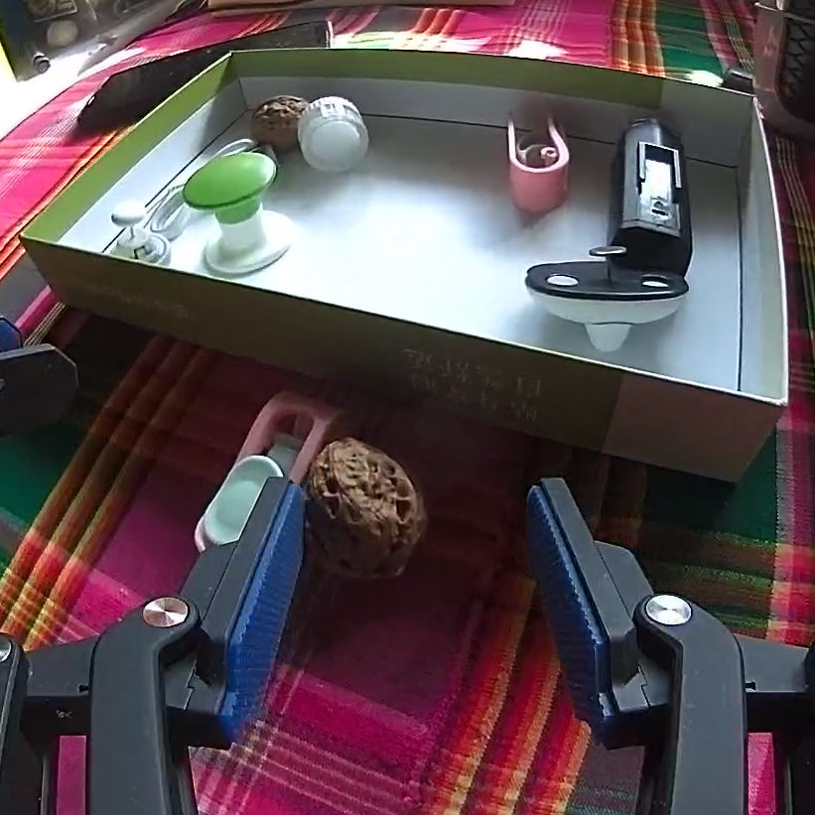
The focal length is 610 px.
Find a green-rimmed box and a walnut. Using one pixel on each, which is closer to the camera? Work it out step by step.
Green-rimmed box: at (400, 286), depth: about 19.5 cm
Walnut: at (366, 509), depth: about 11.9 cm
Depths: 11.9 < 19.5
Answer: walnut
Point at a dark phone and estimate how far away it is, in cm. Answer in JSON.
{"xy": [129, 93], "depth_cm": 32.2}
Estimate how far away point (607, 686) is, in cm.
6.8
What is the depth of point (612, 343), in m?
0.16
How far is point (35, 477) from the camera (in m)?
0.16
